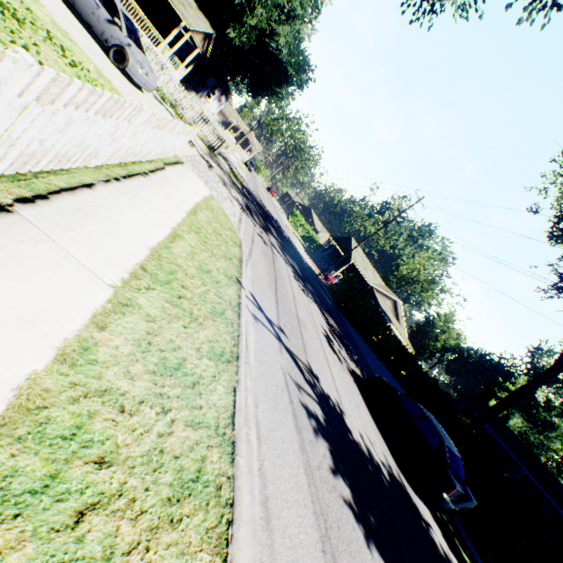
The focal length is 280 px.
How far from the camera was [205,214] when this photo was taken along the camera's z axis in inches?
313

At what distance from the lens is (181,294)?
4109 millimetres

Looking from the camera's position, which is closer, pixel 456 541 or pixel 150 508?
pixel 150 508

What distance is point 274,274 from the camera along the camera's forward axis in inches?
441

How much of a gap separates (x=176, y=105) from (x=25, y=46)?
15358 mm

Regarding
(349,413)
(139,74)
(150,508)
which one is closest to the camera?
(150,508)

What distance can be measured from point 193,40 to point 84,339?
122 ft

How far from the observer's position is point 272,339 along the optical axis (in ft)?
21.0

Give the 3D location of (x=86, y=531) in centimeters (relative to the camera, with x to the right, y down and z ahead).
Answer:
(-110, 142, 159)

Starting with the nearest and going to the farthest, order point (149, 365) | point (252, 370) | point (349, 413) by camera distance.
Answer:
point (149, 365)
point (252, 370)
point (349, 413)

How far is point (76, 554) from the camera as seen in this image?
1502 mm

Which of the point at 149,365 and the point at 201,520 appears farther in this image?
the point at 149,365

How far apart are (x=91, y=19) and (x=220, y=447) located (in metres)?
15.0

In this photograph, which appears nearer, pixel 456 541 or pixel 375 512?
pixel 375 512

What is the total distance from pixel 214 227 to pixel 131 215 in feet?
11.7

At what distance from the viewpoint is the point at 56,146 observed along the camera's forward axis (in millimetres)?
3080

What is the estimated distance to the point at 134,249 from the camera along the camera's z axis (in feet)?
12.6

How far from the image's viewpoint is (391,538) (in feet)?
16.5

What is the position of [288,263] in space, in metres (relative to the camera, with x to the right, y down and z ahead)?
(0.46, -1.10, 17.17)

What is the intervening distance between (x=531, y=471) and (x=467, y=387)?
6229 cm

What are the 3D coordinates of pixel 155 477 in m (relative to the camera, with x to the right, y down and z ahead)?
(-0.95, 1.47, 2.11)

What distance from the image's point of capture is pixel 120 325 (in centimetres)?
277

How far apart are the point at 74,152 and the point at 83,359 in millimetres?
2781
